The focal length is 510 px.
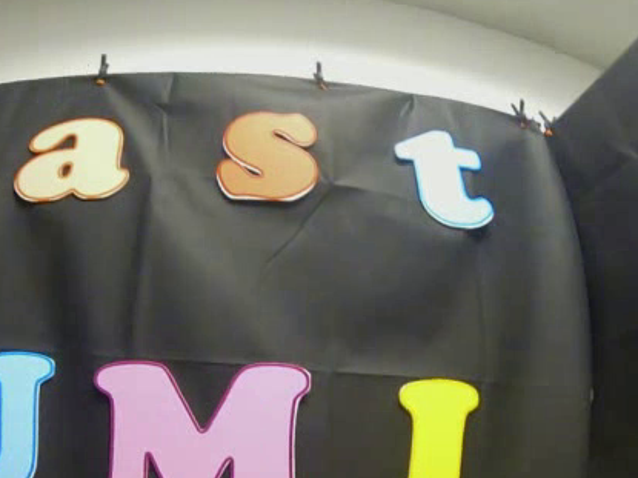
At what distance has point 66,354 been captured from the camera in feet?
2.325

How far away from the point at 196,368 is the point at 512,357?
1.986ft

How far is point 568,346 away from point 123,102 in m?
1.100

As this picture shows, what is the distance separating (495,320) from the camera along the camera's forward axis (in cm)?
92.7

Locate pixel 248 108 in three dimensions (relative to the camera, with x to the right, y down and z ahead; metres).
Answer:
(-0.138, -0.331, 1.048)

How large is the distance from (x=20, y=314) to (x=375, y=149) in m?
0.798

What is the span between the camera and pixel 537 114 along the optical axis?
1.401 m

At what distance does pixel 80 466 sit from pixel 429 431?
600 mm

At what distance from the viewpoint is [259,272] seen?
85.1 centimetres

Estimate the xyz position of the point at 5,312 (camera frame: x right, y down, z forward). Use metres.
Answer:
(-0.533, 0.117, 0.714)

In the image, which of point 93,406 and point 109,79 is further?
point 109,79

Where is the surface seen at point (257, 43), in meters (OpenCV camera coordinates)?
(-0.130, -0.612, 1.247)

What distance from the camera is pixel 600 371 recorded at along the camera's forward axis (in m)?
0.909

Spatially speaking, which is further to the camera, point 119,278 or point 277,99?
point 277,99

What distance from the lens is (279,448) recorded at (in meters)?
0.710

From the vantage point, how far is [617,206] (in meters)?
0.995

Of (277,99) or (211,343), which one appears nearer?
(211,343)

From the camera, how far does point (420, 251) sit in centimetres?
95.5

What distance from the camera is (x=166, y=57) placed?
1.153 m

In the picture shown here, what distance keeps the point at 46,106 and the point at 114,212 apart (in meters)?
0.381

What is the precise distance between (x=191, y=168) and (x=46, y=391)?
54.0 cm
